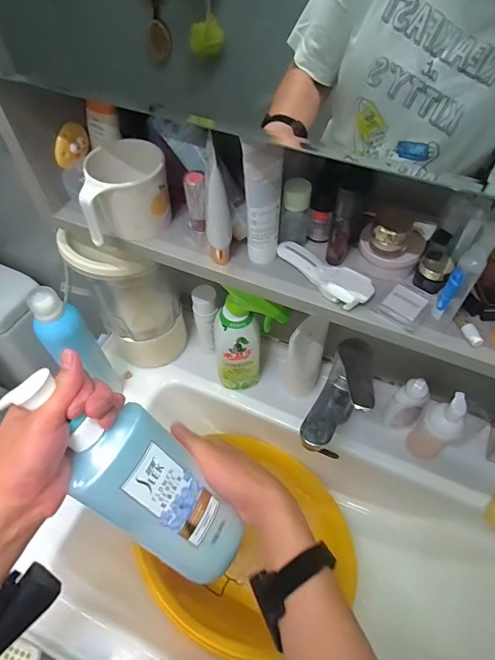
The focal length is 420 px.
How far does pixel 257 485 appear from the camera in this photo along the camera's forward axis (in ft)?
1.329

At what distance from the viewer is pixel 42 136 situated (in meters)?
0.413

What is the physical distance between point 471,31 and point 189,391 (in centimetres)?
63.3

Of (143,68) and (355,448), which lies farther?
(143,68)

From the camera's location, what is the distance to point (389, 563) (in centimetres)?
59.8

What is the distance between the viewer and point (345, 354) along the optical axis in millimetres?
515

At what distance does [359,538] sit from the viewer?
0.621 meters

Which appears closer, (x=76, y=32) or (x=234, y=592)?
(x=234, y=592)

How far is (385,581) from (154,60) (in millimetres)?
2033

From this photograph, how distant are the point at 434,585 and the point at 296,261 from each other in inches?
19.36

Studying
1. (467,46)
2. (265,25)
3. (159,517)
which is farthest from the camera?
(265,25)

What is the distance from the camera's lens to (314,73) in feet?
2.198

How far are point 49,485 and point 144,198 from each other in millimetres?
260

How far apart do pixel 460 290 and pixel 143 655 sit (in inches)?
21.02

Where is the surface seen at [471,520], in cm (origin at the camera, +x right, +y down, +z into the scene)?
(31.0, 26.4, 57.5)

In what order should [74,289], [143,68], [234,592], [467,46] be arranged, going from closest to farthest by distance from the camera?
[467,46]
[234,592]
[74,289]
[143,68]

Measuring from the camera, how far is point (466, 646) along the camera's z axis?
514mm

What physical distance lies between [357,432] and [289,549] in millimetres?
306

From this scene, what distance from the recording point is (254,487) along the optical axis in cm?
40.5

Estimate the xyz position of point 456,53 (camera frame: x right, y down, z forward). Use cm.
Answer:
(27.1, -35.9, 54.0)

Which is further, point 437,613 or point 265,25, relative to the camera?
point 265,25

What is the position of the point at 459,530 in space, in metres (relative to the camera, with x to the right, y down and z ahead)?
(0.295, 0.278, 0.578)

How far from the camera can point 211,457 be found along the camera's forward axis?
418mm
